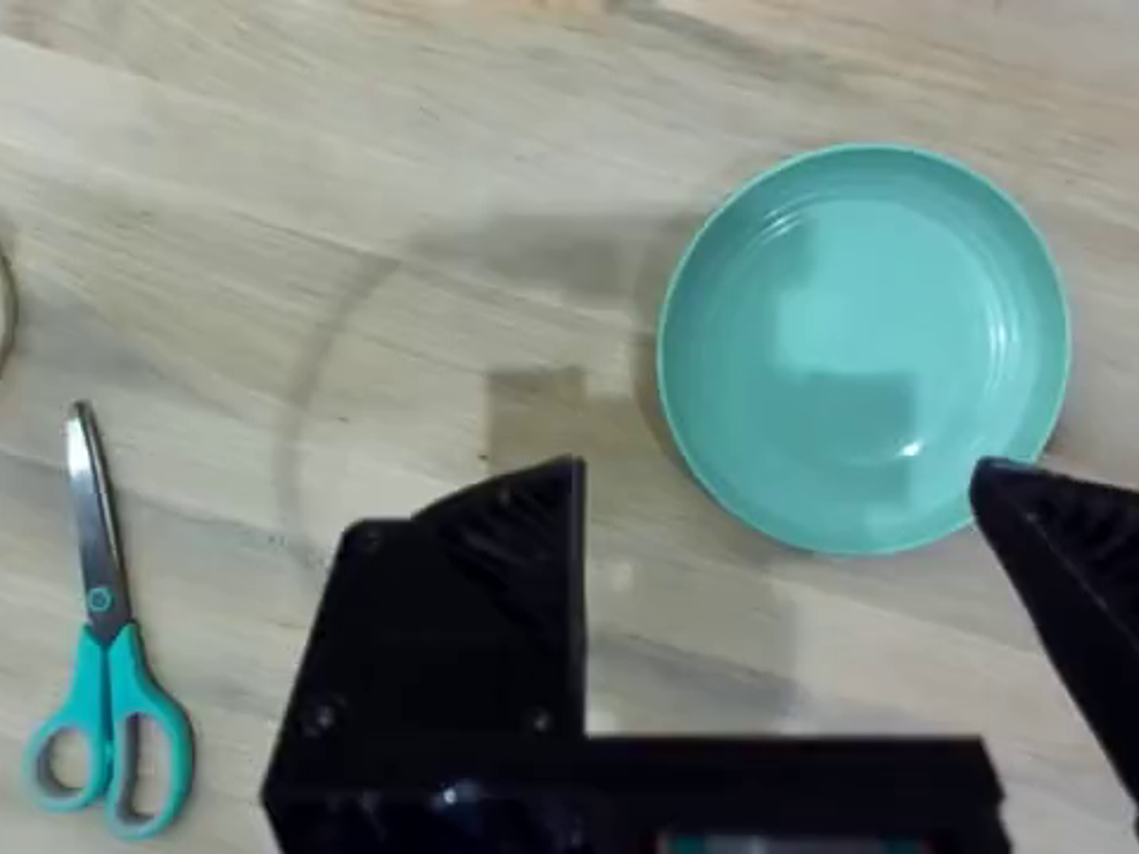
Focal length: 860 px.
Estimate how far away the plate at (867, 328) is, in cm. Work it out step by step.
Actual size ≈ 17.8 cm
Edges: (658, 349), (1068, 349)
Apparent size = 1068 - 658 = 410 px
Depth = focal length × actual size / apparent size = 860 × 17.8 / 410 = 37.3 cm
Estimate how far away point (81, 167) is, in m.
0.396
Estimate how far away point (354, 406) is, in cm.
40.4
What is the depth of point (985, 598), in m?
0.406
